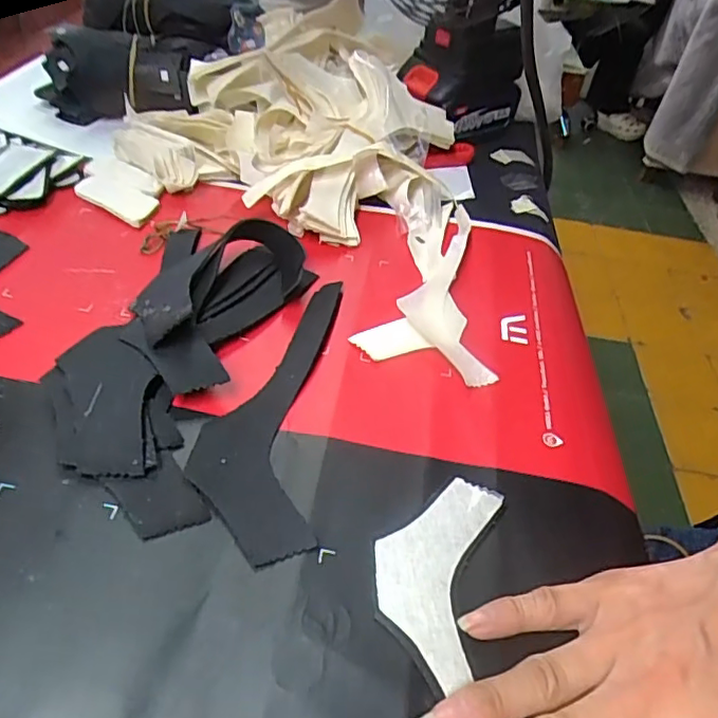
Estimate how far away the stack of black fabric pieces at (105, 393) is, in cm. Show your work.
Endpoints: (112, 326), (112, 478)
Physical span ≈ 7.5 cm
Apparent span = 478 − 326 = 152 px
Focal length ≈ 600 px
Depth = focal length × physical span ÷ apparent span = 600 × 7.5 ÷ 152 = 29.6 cm
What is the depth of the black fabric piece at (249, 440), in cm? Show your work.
Endpoints: (323, 286), (294, 556)
Physical span ≈ 14.2 cm
Apparent span = √((323 − 294)² + (556 − 286)²) = 272 px
Depth = focal length × physical span ÷ apparent span = 600 × 14.2 ÷ 272 = 31.3 cm
